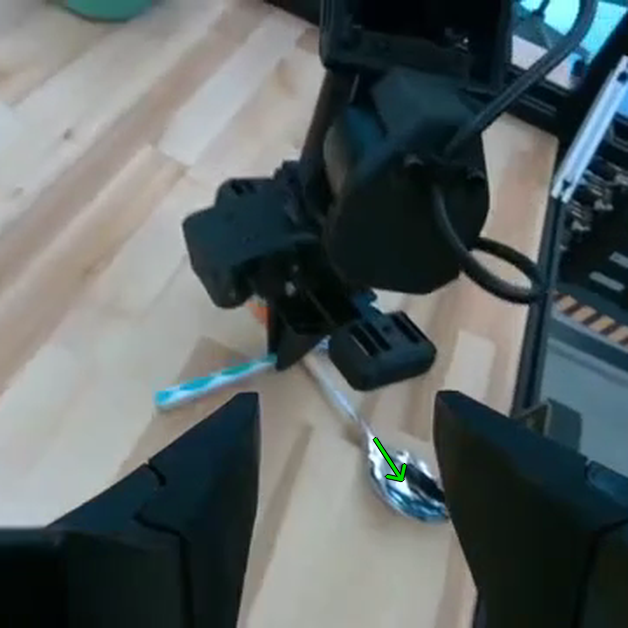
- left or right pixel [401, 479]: Right.
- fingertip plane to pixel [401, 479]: 217mm.
